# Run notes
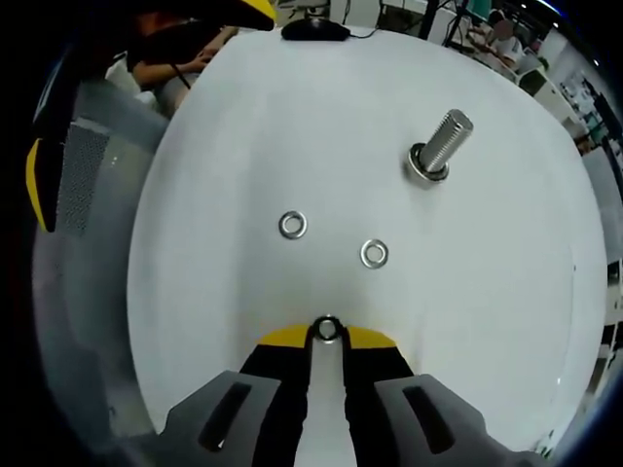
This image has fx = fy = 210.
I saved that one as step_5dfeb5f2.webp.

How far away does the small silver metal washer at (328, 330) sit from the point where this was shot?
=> 120 millimetres.
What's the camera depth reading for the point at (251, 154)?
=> 152 millimetres.
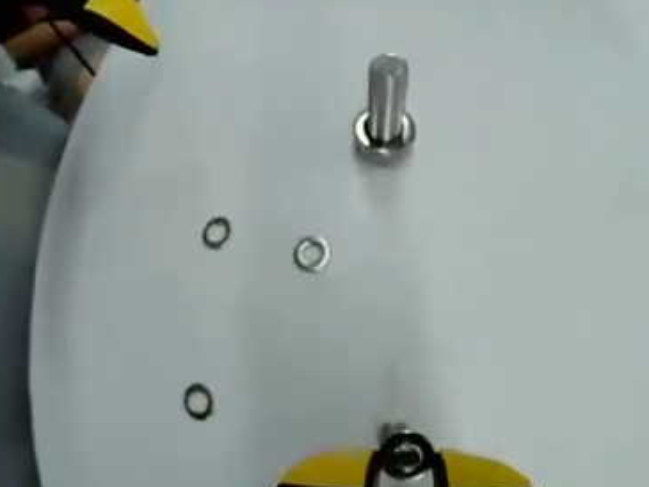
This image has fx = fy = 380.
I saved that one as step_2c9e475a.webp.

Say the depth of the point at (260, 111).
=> 244 millimetres.
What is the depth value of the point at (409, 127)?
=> 204 millimetres.
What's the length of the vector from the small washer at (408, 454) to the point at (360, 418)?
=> 54 millimetres.
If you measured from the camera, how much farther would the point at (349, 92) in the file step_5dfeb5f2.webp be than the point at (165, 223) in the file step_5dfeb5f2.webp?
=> 31 millimetres.
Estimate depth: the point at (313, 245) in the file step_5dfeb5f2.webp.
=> 133 millimetres.
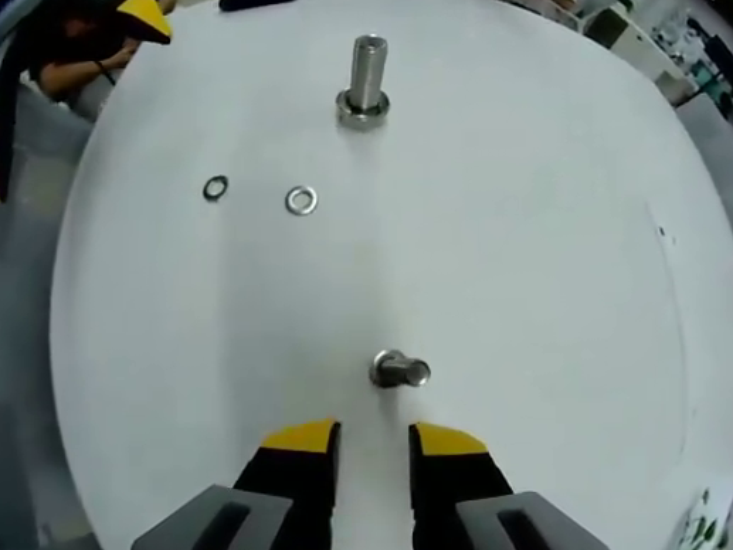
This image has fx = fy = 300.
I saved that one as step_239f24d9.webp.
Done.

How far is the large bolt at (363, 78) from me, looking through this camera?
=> 151 millimetres.
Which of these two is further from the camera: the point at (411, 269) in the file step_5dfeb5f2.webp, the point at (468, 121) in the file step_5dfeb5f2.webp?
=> The point at (411, 269) in the file step_5dfeb5f2.webp.
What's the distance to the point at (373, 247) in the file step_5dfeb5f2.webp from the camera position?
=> 133 millimetres.
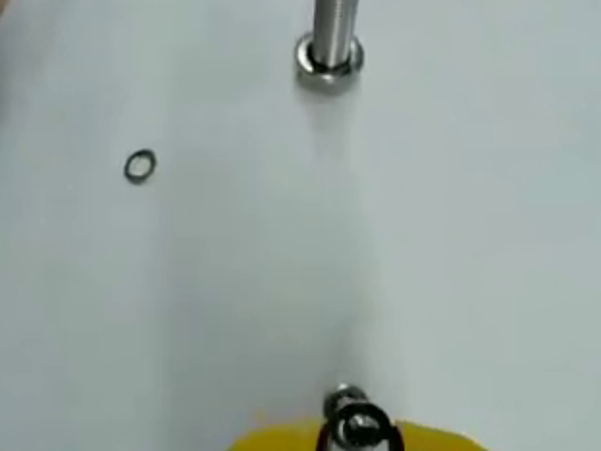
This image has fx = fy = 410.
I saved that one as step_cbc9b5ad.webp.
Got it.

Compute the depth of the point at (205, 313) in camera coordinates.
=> 173 millimetres.
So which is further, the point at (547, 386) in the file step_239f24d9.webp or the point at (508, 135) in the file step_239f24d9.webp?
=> The point at (508, 135) in the file step_239f24d9.webp.
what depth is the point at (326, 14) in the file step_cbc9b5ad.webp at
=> 163 millimetres.
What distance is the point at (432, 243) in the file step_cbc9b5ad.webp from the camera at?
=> 183 millimetres.
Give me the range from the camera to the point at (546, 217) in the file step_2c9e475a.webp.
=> 193 millimetres.
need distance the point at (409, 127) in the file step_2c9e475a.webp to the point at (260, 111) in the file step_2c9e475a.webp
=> 103 millimetres.
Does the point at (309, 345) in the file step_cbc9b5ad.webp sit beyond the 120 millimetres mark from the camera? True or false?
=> True.
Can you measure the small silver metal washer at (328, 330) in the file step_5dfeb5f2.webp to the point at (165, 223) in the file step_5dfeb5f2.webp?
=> 153 millimetres.
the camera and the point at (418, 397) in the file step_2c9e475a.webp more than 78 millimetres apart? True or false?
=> True.
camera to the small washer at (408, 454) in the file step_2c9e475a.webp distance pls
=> 113 millimetres.
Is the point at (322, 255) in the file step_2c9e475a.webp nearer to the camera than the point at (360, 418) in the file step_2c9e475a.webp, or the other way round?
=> The point at (360, 418) in the file step_2c9e475a.webp.
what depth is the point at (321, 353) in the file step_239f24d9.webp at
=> 147 millimetres.
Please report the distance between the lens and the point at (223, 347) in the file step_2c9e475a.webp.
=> 186 millimetres.
